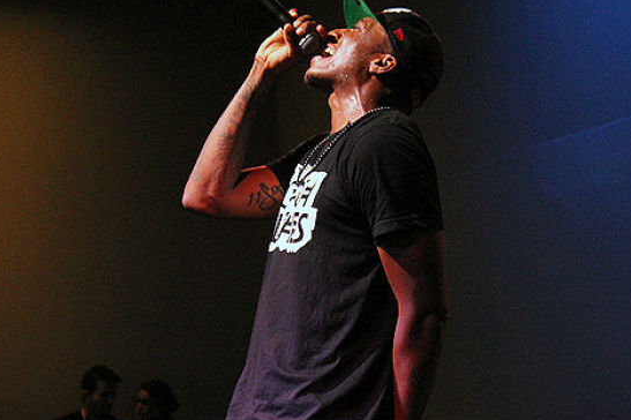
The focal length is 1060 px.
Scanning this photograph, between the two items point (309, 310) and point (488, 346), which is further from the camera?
point (488, 346)

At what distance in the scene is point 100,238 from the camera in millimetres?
6039

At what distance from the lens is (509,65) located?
4311 mm

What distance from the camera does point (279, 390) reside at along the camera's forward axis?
5.16 feet

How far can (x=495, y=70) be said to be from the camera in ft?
14.4

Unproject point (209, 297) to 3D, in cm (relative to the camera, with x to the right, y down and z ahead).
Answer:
(-62, 51, 615)

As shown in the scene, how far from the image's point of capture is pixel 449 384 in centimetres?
456

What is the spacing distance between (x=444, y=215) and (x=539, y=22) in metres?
0.95

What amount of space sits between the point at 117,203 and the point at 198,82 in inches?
34.6

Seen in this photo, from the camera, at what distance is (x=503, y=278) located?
4.26m

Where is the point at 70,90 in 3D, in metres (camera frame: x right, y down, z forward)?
(-1.41, -0.69, 6.14)

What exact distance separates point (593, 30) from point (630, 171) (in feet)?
1.86

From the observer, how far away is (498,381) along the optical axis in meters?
4.26

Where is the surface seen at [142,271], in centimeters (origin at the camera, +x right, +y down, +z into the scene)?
(-99, 35, 607)

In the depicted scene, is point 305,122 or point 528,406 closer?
point 528,406

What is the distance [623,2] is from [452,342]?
1.63 metres

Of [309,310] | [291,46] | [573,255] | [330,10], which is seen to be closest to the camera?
[309,310]

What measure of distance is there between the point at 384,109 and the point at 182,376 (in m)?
4.50

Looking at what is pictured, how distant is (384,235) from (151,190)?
4.77 metres

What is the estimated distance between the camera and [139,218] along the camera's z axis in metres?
6.10

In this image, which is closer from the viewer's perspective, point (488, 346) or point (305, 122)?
point (488, 346)

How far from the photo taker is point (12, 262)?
590 cm

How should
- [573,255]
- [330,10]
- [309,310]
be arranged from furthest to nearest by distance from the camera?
[330,10]
[573,255]
[309,310]
